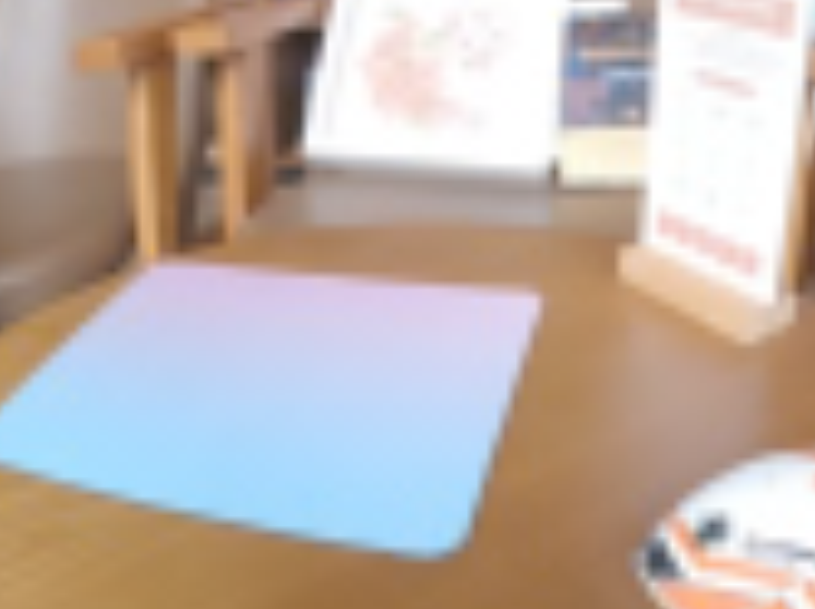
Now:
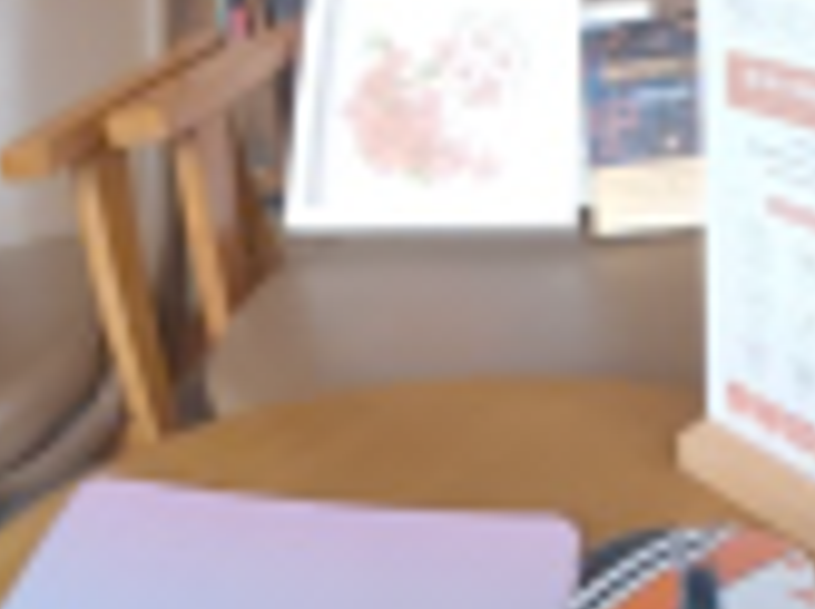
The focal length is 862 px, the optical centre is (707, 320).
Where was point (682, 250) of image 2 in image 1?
[629, 200]
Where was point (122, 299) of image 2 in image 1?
[155, 190]
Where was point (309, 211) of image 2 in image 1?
[324, 141]
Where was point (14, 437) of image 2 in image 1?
[44, 289]
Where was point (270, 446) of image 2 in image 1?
[308, 250]
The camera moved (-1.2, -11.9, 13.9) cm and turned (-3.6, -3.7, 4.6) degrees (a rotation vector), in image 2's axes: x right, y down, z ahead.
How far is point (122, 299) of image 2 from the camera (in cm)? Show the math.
Same point in image 1: (155, 190)
Lens distortion: too large to triangulate
Depth ≈ 65.3 cm
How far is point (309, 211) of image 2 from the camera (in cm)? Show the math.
Same point in image 1: (324, 141)
Lens distortion: too large to triangulate
Depth ≈ 76.1 cm
